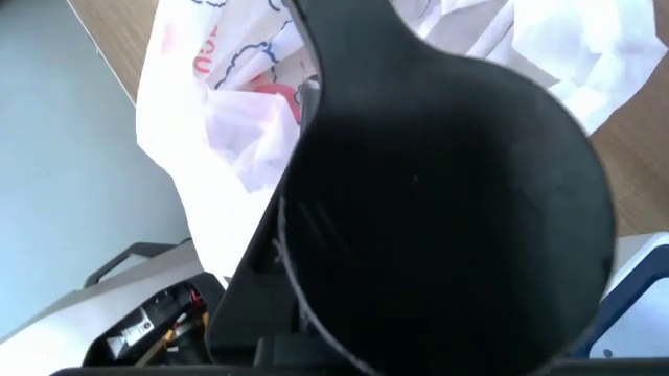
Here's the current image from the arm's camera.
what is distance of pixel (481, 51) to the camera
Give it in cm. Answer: about 27.4 centimeters
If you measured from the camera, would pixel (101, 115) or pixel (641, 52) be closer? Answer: pixel (641, 52)
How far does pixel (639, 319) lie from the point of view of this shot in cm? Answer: about 16.4 centimeters
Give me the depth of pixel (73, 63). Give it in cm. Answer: about 108.6 centimeters
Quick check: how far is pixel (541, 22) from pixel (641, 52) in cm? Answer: about 7.5 centimeters
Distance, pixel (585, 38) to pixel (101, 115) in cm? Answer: about 120.8 centimeters
